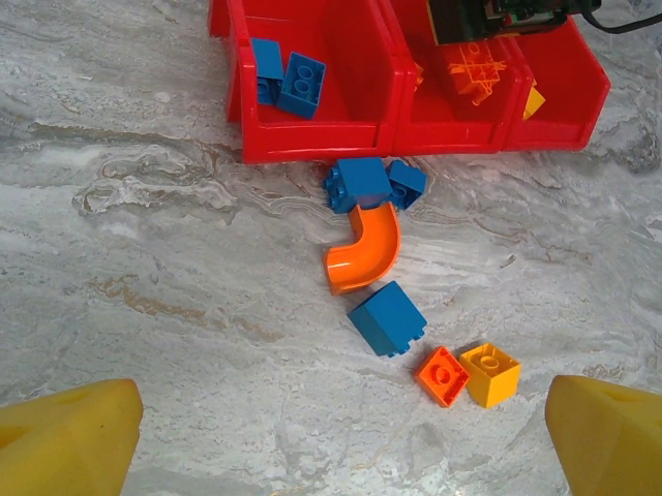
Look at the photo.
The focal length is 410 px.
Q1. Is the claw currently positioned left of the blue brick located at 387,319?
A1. yes

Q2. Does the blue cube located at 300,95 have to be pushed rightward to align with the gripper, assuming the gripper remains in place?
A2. yes

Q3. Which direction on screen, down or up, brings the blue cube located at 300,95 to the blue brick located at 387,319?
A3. down

